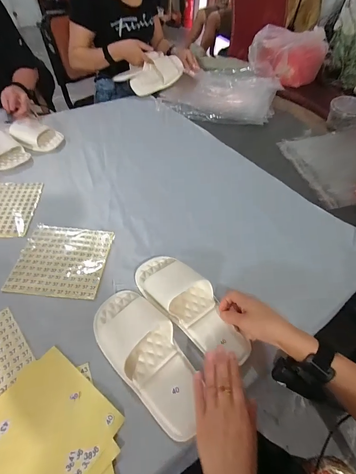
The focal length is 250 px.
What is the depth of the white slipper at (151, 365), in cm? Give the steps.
Edges: (96, 312), (195, 434)
Physical span across the line of sight: about 24.2 cm
Apparent span = sqrt((195 - 96)^2 + (434 - 312)^2) = 157 px
Depth = focal length * physical span / apparent span = 250 * 24.2 / 157 = 38.5 cm
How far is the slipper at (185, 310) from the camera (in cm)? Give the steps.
Edges: (146, 260), (248, 358)
Physical span across the line of sight: about 24.4 cm
Apparent span = sqrt((248 - 146)^2 + (358 - 260)^2) = 141 px
Depth = focal length * physical span / apparent span = 250 * 24.4 / 141 = 43.3 cm
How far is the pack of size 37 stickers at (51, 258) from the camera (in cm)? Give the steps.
Edges: (1, 290), (113, 233)
Physical span across the line of sight: about 24.9 cm
Apparent span = sqrt((113 - 1)^2 + (290 - 233)^2) = 126 px
Depth = focal length * physical span / apparent span = 250 * 24.9 / 126 = 49.4 cm
